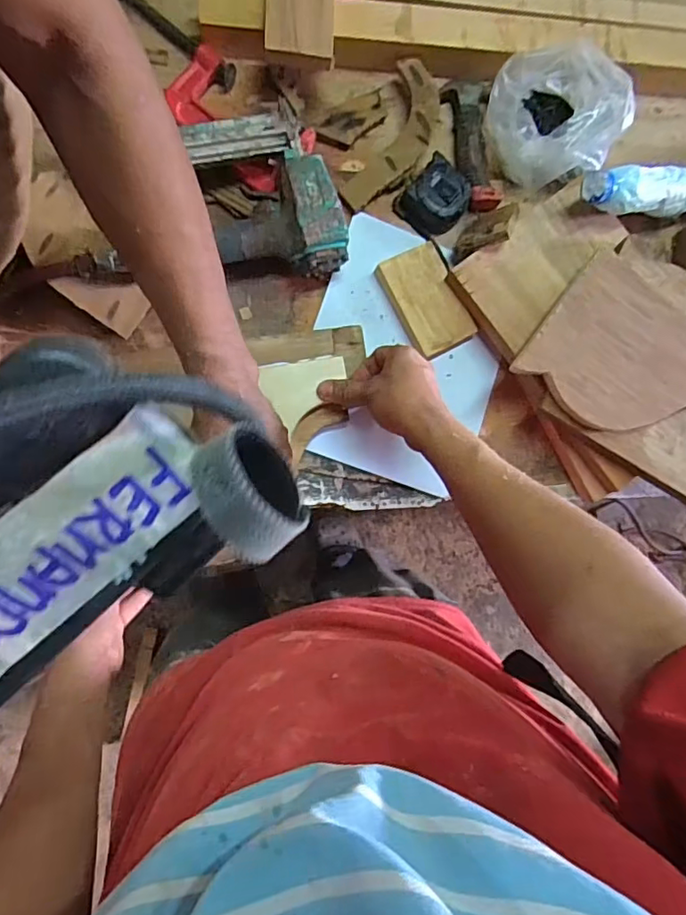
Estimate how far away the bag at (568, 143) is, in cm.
64.1
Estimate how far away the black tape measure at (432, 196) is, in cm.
65.4
